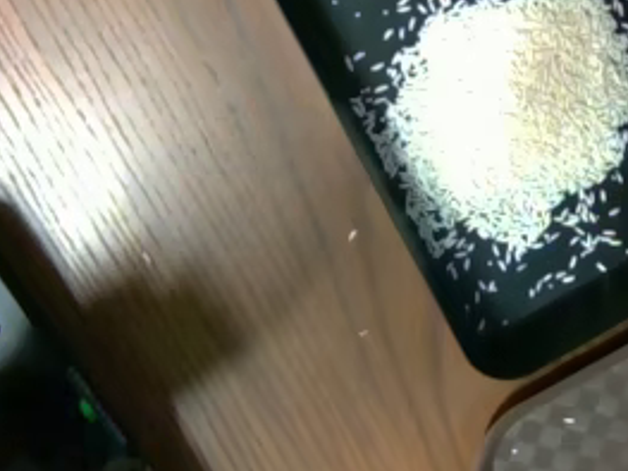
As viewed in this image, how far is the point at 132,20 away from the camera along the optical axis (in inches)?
14.23

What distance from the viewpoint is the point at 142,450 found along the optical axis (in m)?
0.401

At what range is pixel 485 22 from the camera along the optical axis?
35.9 centimetres

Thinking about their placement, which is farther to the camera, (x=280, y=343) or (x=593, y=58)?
(x=280, y=343)

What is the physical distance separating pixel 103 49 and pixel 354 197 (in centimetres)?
12.7

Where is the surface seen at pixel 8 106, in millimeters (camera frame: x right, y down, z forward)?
(-128, -56, 369)

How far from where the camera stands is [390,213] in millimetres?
378

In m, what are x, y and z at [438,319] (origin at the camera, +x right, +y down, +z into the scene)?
(0.063, 0.042, 0.392)

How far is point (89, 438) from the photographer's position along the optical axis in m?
0.378

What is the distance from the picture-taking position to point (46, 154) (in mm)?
374

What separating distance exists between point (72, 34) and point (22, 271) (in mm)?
108

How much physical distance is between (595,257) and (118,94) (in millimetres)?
240

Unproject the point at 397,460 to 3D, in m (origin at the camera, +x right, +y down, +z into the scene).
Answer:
(0.044, 0.117, 0.407)

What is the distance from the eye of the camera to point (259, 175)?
37.6cm

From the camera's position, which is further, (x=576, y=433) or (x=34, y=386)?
(x=576, y=433)

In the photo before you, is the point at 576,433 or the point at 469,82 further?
the point at 576,433

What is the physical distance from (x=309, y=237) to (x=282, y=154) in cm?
4.2

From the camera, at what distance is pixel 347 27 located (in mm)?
360

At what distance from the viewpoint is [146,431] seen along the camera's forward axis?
401 mm

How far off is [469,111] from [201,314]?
0.525 feet

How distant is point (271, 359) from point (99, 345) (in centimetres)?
7.8
